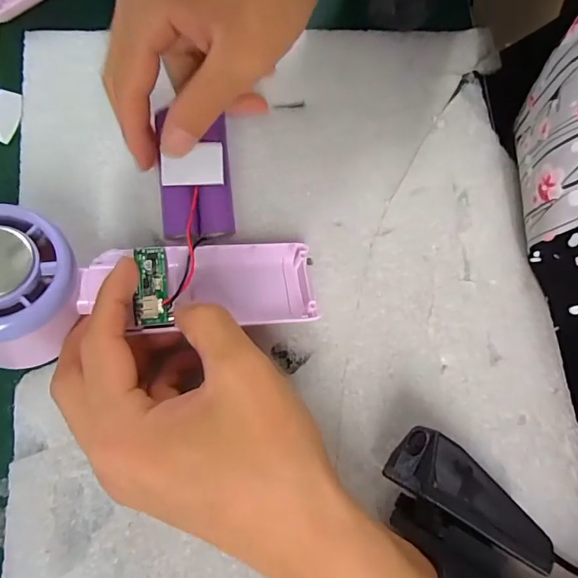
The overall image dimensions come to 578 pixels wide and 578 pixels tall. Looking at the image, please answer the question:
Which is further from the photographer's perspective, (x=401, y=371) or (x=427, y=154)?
(x=427, y=154)

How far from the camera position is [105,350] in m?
0.151

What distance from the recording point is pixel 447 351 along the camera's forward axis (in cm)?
22.9

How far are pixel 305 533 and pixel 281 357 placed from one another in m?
0.097

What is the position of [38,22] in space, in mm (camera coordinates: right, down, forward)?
(-144, -153, 236)

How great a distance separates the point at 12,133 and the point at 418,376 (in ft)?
0.859

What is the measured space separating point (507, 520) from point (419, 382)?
0.067 metres

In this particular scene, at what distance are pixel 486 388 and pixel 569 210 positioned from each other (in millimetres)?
95

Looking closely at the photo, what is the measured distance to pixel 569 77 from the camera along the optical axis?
7.91 inches

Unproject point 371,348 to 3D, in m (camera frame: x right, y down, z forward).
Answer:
(0.042, 0.031, 0.226)

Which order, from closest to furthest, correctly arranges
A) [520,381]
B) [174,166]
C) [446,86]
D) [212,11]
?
[212,11] < [174,166] < [520,381] < [446,86]

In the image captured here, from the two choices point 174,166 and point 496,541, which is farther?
point 174,166

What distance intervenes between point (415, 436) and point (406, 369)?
0.127 ft

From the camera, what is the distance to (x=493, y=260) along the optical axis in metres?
0.242

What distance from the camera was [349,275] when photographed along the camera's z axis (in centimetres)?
23.4

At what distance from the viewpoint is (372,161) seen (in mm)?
248

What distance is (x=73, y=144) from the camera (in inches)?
9.00

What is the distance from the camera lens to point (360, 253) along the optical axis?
0.237 m

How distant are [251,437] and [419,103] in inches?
8.57

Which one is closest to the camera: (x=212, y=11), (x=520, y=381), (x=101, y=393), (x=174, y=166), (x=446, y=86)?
(x=101, y=393)

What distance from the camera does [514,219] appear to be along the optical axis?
0.250m

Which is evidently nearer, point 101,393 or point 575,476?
point 101,393

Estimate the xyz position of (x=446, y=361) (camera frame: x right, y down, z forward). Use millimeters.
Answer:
(82, 38, 230)
